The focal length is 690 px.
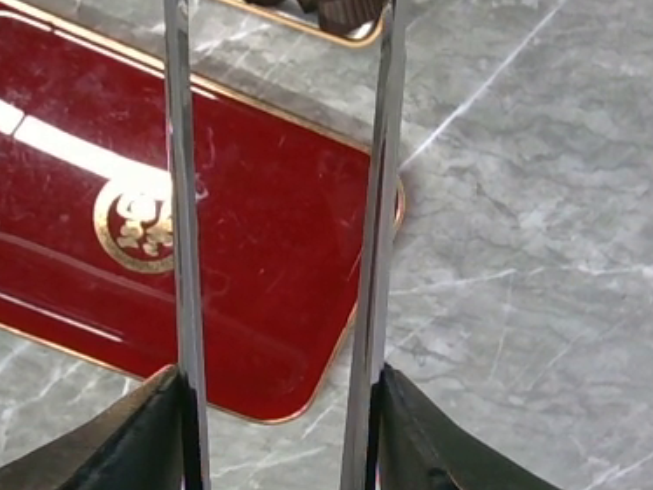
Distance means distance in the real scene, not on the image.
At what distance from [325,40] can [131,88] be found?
98 mm

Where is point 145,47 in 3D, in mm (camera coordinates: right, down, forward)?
(-88, -96, 340)

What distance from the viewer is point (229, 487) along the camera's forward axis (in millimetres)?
425

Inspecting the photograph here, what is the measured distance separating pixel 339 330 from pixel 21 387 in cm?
19.9

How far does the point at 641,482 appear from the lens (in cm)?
41.5

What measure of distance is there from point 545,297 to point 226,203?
0.589 ft

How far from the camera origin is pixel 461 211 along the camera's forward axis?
0.362 meters

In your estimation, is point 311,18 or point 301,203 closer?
point 311,18

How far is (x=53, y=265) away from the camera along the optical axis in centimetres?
37.4

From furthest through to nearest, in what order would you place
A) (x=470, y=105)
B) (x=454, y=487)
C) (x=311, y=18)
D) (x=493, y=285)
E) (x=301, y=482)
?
(x=301, y=482) → (x=493, y=285) → (x=470, y=105) → (x=311, y=18) → (x=454, y=487)

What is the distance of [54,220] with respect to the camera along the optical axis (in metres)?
0.366

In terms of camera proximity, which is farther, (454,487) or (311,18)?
(311,18)

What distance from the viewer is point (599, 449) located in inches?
16.05

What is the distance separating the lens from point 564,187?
1.170ft

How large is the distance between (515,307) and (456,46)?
0.142m

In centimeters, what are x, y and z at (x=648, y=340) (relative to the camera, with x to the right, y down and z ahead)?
(17.9, 5.4, 38.3)

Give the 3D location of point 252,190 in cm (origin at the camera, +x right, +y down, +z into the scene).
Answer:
(-3.9, -2.8, 35.9)

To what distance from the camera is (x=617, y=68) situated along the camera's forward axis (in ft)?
1.108

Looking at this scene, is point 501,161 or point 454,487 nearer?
point 454,487

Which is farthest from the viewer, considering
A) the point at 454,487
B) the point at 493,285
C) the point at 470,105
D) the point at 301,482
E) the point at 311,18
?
the point at 301,482

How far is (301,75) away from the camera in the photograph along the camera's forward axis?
0.342m

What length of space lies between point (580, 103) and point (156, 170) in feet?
0.702

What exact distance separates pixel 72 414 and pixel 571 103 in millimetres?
332
